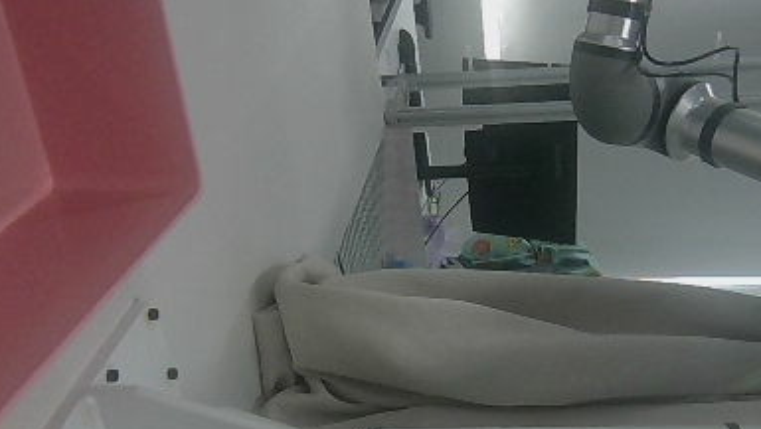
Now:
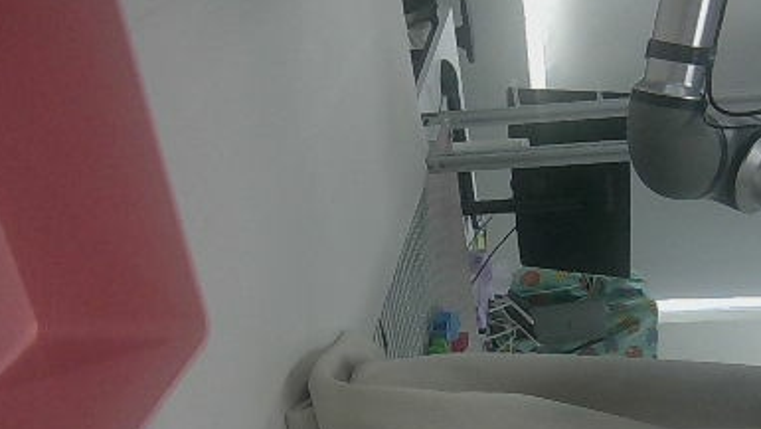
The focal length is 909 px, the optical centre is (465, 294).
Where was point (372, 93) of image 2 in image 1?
[334, 42]
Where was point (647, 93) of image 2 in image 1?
[588, 44]
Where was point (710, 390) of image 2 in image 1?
[636, 303]
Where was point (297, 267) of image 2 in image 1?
[265, 186]
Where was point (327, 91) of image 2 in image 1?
[293, 31]
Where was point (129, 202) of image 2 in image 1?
[138, 68]
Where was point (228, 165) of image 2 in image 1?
[206, 79]
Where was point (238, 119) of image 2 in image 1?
[215, 40]
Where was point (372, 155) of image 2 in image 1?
[334, 99]
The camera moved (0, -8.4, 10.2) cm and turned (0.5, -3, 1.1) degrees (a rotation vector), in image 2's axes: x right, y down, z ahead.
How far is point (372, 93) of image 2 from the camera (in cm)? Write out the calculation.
Same point in image 1: (334, 42)
Lens distortion: small
Without the rotation = (334, 42) rotated by (-0.5, 3, -1.1) degrees = (378, 54)
Parallax in y = 54 - 93 = -39 px
Pixels from centre = 54 - 294 = -240 px
Depth = (focal length · move down - pixels from centre · move ahead) / parallax = (909 · (-8.4) - (-240) · 10.2) / (-39) = (-7635.6 - (-2448)) / (-39) = -5187.6 / (-39) = 133.0 cm
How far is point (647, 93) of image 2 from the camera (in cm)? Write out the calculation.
Same point in image 1: (588, 44)
Lens distortion: small
Without the rotation = (588, 44) rotated by (-0.5, 3, -1.1) degrees = (632, 48)
Parallax in y = 48 - 93 = -45 px
Pixels from centre = 48 - 294 = -246 px
Depth = (focal length · move down - pixels from centre · move ahead) / parallax = (909 · (-8.4) - (-246) · 10.2) / (-45) = (-7635.6 - (-2509.2)) / (-45) = -5126.4 / (-45) = 113.9 cm
